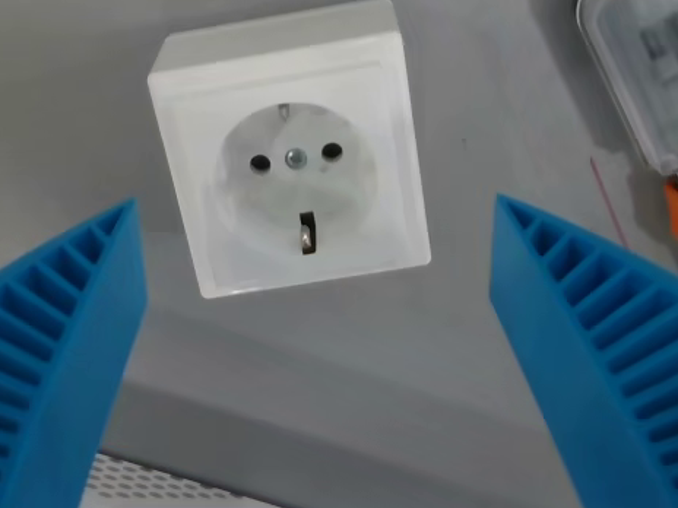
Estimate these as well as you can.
Input: To pick up the white socket, how wide is it across?
Output: 60 mm
